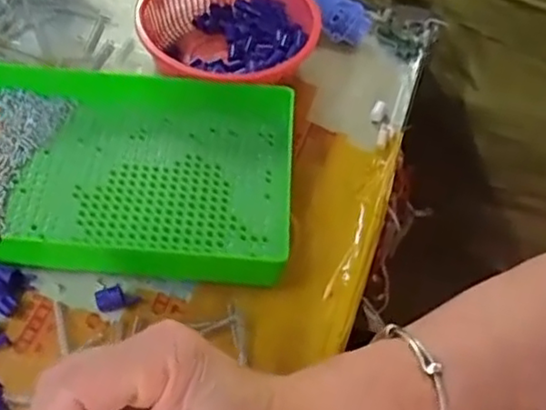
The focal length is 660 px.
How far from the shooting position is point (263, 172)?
0.46 m

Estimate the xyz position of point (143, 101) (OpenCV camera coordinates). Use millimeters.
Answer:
(-93, -75, 475)

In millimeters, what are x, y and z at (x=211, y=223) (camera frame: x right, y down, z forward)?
(-40, 12, 428)

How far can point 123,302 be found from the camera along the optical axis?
390mm

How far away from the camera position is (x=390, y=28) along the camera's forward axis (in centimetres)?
57.0

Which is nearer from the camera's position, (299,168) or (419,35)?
(299,168)

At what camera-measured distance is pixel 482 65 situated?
62.2 centimetres

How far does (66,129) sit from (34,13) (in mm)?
145

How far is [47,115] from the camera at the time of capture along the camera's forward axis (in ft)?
1.51

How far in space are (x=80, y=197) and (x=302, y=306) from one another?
6.32 inches

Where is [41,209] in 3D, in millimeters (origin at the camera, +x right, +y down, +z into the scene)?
(-149, 3, 418)

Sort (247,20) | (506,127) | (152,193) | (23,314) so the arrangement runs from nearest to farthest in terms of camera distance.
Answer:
1. (23,314)
2. (152,193)
3. (247,20)
4. (506,127)

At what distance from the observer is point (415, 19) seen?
22.39 inches

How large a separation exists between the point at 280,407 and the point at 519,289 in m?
0.16

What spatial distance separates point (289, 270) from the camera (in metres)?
0.42

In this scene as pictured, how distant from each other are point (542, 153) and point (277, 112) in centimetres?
28.5

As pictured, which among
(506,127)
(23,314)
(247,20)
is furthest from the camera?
(506,127)

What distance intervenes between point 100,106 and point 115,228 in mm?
104

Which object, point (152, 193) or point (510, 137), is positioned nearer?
point (152, 193)

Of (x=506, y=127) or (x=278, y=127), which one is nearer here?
(x=278, y=127)

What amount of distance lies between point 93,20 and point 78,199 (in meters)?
0.19

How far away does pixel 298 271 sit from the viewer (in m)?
0.42

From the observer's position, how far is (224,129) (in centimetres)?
47.8
